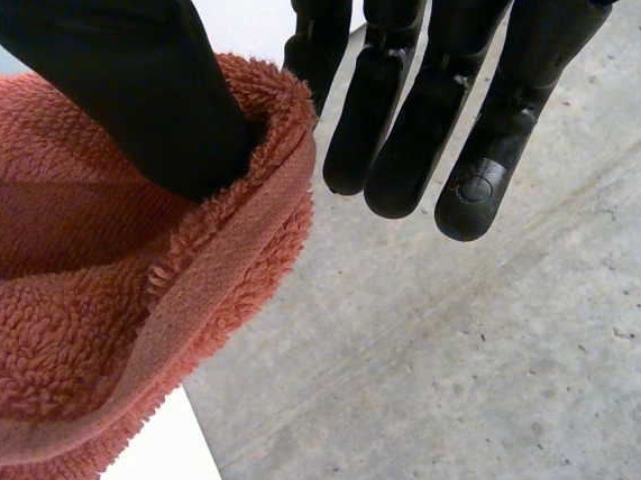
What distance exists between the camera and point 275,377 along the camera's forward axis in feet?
2.267

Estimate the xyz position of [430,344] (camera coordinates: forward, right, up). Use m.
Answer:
(0.638, 0.159, -0.151)

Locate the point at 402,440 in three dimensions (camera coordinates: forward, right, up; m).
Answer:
(0.600, 0.111, -0.271)

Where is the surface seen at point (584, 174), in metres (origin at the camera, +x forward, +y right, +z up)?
(0.666, 0.407, 0.101)

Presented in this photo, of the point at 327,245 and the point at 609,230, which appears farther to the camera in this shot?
the point at 327,245

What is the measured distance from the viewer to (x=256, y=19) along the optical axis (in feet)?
2.617

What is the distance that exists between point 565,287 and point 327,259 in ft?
1.179

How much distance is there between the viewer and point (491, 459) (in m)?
0.559

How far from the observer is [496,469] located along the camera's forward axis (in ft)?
1.817

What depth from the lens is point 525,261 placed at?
64.3cm

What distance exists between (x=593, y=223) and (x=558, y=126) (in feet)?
0.594

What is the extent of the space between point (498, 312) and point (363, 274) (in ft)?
0.693

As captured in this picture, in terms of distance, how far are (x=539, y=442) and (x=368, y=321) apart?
0.272 metres

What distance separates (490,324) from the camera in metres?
0.625

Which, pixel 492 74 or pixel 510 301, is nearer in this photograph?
pixel 510 301

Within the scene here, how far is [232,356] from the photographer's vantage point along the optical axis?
2.388 feet

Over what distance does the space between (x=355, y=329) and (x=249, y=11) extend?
584 millimetres

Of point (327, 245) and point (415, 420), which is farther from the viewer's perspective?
point (327, 245)

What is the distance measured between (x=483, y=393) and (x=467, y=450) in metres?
0.075

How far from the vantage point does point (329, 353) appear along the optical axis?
68.0 cm

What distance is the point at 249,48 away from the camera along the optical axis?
0.834 m
